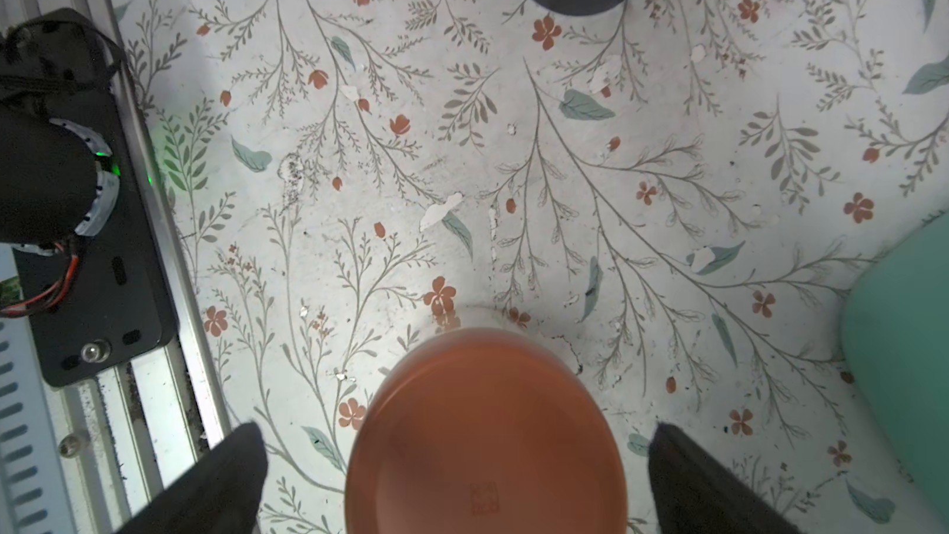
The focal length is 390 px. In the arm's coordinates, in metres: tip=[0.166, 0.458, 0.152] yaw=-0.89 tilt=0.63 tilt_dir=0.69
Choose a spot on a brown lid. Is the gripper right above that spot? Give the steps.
Brown lid: pixel (488, 490)
Going straight down, the gripper lands at: (461, 423)
Gap right in the image ≈ 0.008 m
Gap up in the image ≈ -0.018 m
Image right, in the arm's axes = (cos(yaw), sin(yaw)) = (cos(-0.89), sin(-0.89)) = (0.629, -0.777)
Image up, in the arm's axes = (-sin(yaw), cos(yaw)) = (0.777, 0.629)
Move = gap right * image right + gap up * image up = 0.008 * (0.629, -0.777) + (-0.018) * (0.777, 0.629) = (-0.009, -0.018) m
Target = tip + move = (0.166, 0.458) + (-0.009, -0.018) = (0.157, 0.440) m
Length of the move = sqrt((-0.009)^2 + (-0.018)^2) = 0.02012 m
Lined up (within 0.02 m)? 0.02012 >= 0.02, so no
